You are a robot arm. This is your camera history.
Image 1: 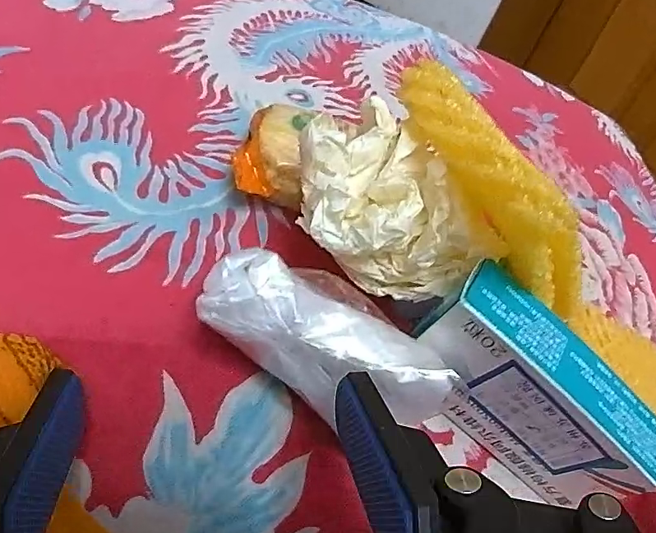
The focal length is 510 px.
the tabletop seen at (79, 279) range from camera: 14.1 cm
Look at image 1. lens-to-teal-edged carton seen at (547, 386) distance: 12.3 cm
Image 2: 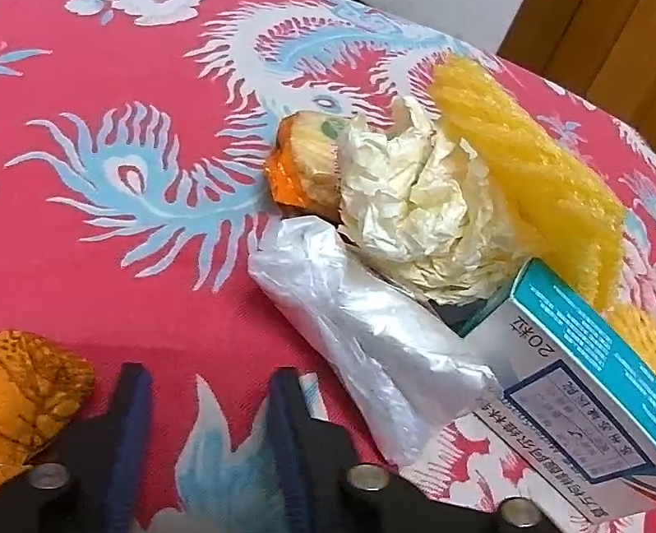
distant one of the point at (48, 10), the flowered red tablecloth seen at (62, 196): the point at (48, 10)
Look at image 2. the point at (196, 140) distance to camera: 19.0 cm
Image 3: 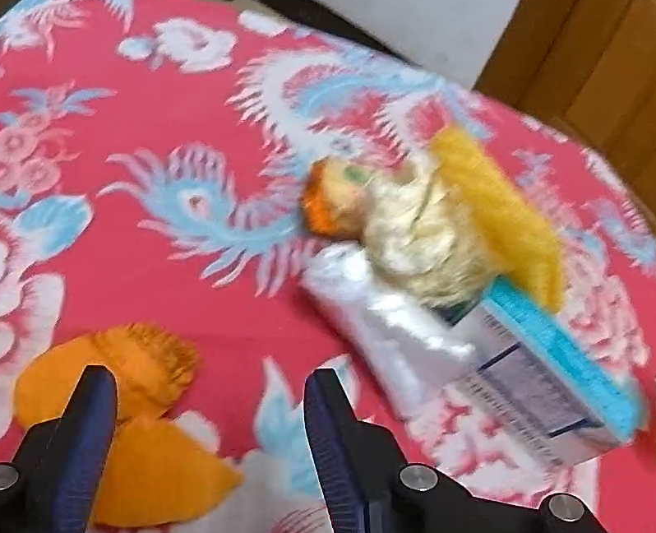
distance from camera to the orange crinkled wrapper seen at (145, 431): 13.7 cm
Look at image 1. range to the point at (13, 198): 14.7 cm
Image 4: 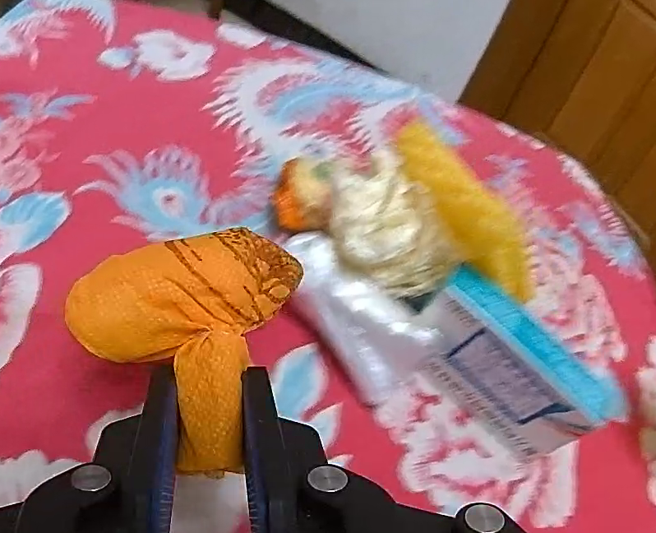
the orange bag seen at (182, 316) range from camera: 11.4 cm
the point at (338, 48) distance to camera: 160.8 cm
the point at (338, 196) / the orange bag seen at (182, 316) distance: 10.5 cm
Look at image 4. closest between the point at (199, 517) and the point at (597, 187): the point at (199, 517)
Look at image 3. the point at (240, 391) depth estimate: 17.7 cm
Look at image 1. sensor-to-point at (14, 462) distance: 7.1 cm
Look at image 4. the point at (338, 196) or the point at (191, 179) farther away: the point at (191, 179)
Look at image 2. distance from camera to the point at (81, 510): 6.8 cm
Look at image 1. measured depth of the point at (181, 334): 14.5 cm
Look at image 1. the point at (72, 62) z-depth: 19.8 cm
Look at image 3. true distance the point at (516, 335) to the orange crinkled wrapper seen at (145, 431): 13.1 cm
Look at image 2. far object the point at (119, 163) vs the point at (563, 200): the point at (119, 163)
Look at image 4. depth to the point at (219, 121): 28.9 cm
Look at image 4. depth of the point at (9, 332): 15.6 cm
